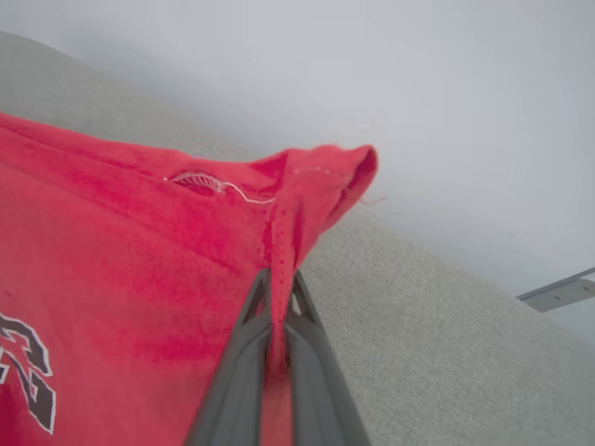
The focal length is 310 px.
Pixel (x=569, y=140) and pixel (x=396, y=116): distance?
A. 17.6 cm B. 8.6 cm
=> A
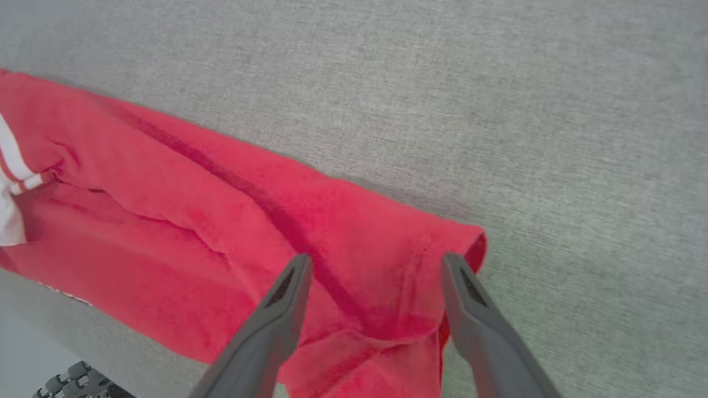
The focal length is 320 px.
Pixel (x=354, y=242) and pixel (x=616, y=292): distance?
A. 20.9 cm B. 11.5 cm
=> B
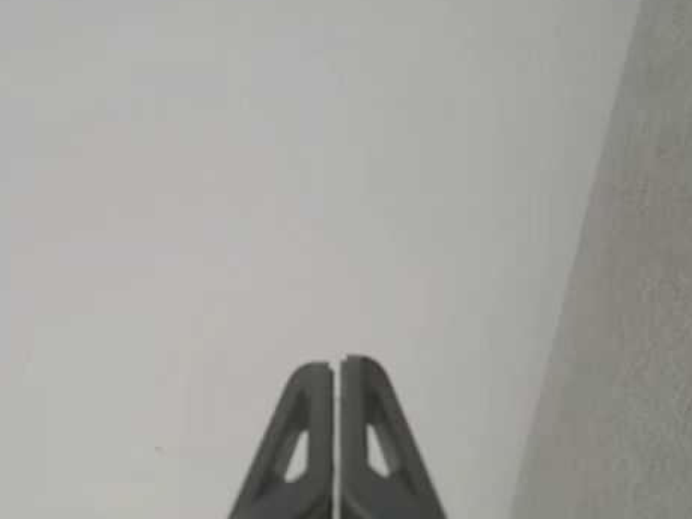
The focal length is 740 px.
Pixel (x=56, y=128) and pixel (x=607, y=434): distance?
A. 27.9 cm B. 39.1 cm
=> B
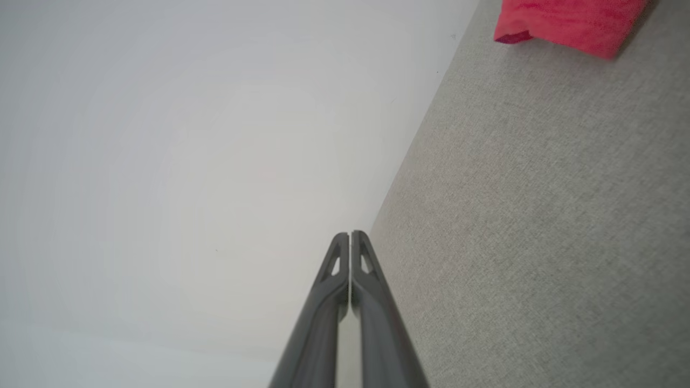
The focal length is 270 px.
Pixel (x=361, y=161) and pixel (x=202, y=132): distance?
A. 54.3 cm B. 32.7 cm
=> B
